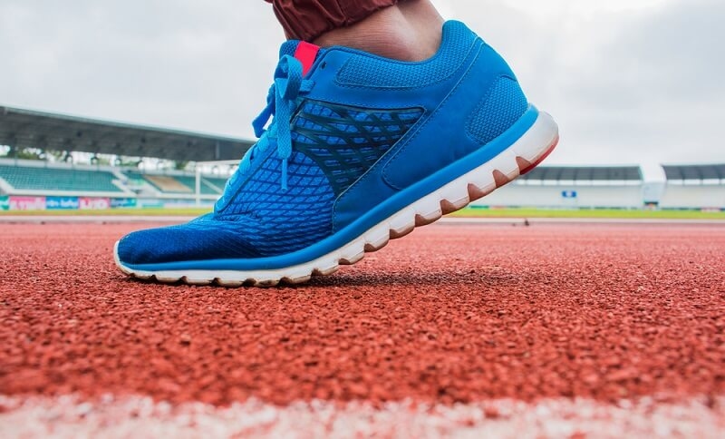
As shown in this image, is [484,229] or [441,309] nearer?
[441,309]

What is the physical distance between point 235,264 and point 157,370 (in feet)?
1.93

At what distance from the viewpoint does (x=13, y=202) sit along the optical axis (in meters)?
19.6

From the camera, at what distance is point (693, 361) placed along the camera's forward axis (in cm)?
50

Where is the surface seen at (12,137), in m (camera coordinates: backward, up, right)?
(-22.11, 3.42, -14.59)

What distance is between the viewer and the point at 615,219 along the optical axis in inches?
503

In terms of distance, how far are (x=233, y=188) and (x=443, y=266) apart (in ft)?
2.59

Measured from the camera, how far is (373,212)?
1.06 meters

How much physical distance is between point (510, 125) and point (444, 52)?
208mm

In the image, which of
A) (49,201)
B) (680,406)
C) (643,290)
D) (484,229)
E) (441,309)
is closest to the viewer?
(680,406)

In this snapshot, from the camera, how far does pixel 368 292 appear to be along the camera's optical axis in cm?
100

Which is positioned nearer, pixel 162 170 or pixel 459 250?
pixel 459 250

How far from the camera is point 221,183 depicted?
27312mm

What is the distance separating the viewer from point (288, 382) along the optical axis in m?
0.45

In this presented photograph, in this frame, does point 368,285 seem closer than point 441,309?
No

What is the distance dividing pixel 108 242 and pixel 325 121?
2875 millimetres

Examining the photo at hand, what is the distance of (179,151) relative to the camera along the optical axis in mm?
26125

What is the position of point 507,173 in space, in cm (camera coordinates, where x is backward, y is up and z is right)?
(-108, 9, 30)

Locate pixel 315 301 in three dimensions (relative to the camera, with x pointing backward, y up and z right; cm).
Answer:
(-88, -14, -8)

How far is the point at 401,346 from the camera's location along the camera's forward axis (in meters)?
0.57

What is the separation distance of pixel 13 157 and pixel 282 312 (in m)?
27.7

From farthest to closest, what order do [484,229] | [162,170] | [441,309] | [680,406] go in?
[162,170], [484,229], [441,309], [680,406]

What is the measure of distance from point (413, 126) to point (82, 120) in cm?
2270
